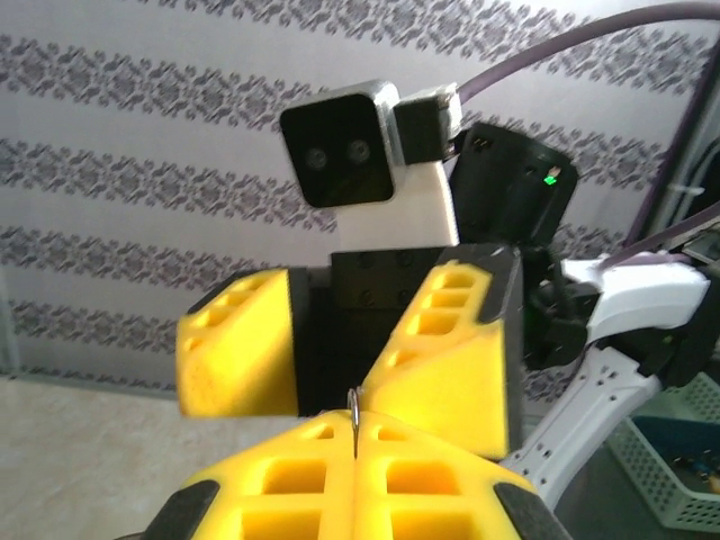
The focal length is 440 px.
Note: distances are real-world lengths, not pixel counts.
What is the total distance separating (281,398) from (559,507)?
0.65m

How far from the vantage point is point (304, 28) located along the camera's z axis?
56.4 cm

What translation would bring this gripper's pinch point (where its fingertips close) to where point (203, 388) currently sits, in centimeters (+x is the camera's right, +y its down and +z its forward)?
(-4.3, -0.2, 3.1)

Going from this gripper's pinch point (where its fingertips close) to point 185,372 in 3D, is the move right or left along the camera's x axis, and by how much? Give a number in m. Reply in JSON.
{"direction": "left", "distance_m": 0.047}

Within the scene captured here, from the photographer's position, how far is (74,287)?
725 mm

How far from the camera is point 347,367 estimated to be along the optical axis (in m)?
0.19

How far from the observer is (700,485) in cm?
70.1

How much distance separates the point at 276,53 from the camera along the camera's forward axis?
1.892 feet

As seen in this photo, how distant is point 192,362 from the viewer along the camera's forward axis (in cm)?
12.3

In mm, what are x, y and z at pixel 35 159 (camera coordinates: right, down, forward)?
(-463, -167, 639)

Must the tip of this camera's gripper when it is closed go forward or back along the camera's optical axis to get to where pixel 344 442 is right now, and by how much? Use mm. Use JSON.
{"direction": "back", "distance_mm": 17}

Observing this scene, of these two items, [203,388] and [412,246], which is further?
[412,246]

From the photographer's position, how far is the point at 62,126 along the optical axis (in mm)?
619

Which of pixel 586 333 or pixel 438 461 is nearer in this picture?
pixel 438 461

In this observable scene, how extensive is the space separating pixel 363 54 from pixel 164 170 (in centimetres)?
32.7

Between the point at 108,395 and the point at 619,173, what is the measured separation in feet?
2.83

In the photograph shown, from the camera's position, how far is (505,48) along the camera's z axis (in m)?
0.57

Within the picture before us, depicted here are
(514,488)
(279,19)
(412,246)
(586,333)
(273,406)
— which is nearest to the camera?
(514,488)

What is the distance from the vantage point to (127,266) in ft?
2.33

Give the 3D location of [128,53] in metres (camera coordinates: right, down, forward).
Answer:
(-0.296, -0.292, 0.580)

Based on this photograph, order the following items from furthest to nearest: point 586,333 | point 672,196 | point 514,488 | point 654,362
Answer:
point 672,196 → point 654,362 → point 586,333 → point 514,488

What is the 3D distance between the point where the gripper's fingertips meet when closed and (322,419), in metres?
0.01

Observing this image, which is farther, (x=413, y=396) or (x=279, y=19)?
(x=279, y=19)

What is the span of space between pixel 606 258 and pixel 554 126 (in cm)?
32.0

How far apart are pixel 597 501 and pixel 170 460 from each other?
634mm

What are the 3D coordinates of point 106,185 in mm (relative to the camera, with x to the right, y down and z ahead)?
(-367, -132, 654)

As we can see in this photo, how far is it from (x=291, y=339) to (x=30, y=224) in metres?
0.71
